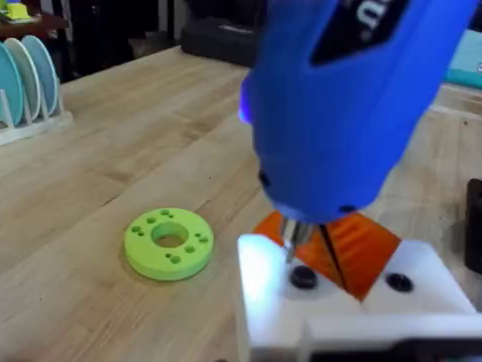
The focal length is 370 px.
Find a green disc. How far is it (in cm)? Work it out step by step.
Pixel: (166, 227)
Endpoints: (125, 244), (212, 244)
Apparent span = 212 - 125 = 87 px
Real span ~ 8.5 cm
Distance = focal length * real span / apparent span = 370 * 8.5 / 87 = 36.1 cm
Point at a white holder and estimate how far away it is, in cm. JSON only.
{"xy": [3, 134], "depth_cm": 50.3}
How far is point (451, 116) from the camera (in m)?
0.743
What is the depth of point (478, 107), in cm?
72.7
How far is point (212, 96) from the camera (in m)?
0.712
